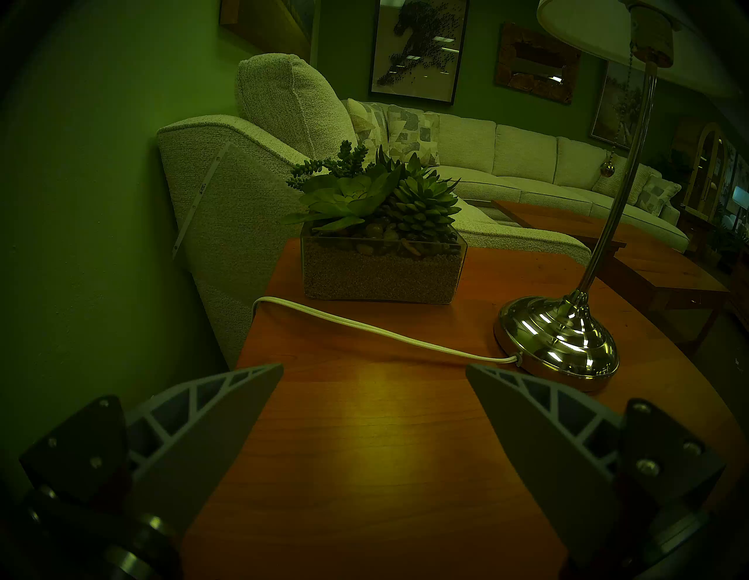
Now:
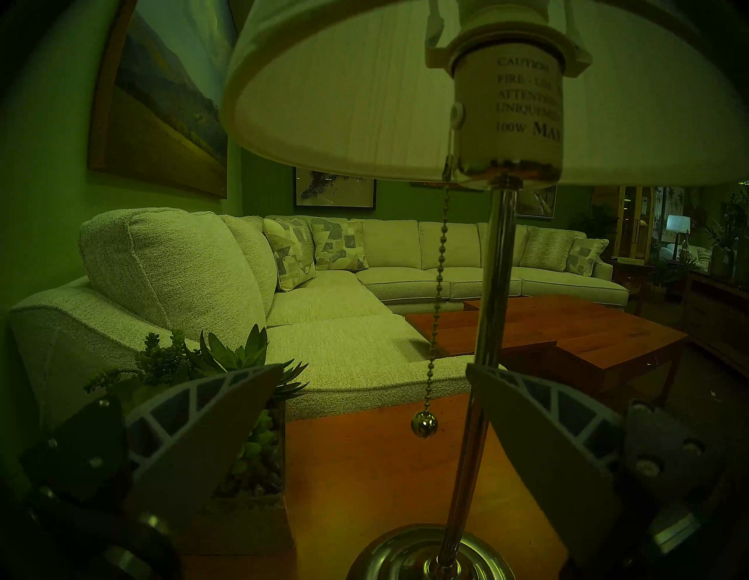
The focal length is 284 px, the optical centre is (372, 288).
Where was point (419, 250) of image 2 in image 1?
[493, 155]
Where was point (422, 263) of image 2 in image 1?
[493, 169]
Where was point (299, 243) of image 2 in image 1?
[379, 128]
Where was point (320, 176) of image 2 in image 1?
[399, 62]
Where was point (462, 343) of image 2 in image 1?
[548, 225]
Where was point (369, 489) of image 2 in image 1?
[493, 284]
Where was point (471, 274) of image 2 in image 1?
[542, 188]
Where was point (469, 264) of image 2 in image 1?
[541, 178]
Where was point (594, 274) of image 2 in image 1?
[661, 215]
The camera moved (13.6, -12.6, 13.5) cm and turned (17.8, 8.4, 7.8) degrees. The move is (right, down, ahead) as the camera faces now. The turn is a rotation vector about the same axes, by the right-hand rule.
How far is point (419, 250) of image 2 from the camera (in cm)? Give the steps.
Same point in image 1: (493, 155)
Lens distortion: small
Without the rotation = (493, 155) rotated by (-17.8, -8.4, -7.8) degrees = (427, 245)
Shift in x = 427 - 419 = 8 px, too small to triangulate
Depth ≈ 256.8 cm
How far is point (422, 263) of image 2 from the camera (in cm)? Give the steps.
Same point in image 1: (493, 169)
Lens distortion: small
Without the rotation = (493, 169) rotated by (-17.8, -8.4, -7.8) degrees = (430, 256)
Shift in x = 430 - 422 = 8 px, too small to triangulate
Depth ≈ 256.4 cm
